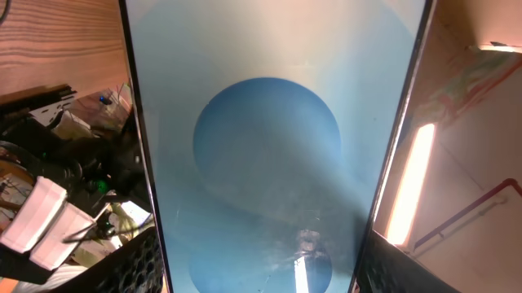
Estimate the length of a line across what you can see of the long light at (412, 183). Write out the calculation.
True span ≈ 15.5 cm
Edges: (401, 181), (421, 186)
Span in the image = sqrt((421 - 401)^2 + (186 - 181)^2) = 21 px
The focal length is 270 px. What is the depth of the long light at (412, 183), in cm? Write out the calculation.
Distance from the camera = focal length * true span / span in the image = 270 * 15.5 / 21 = 199.3 cm
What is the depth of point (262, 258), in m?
0.09
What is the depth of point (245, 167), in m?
0.08
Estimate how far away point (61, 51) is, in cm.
43.7
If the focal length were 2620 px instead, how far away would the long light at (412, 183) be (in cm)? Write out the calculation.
Distance from the camera = focal length * true span / span in the image = 2620 * 15.5 / 21 = 1933.8 cm
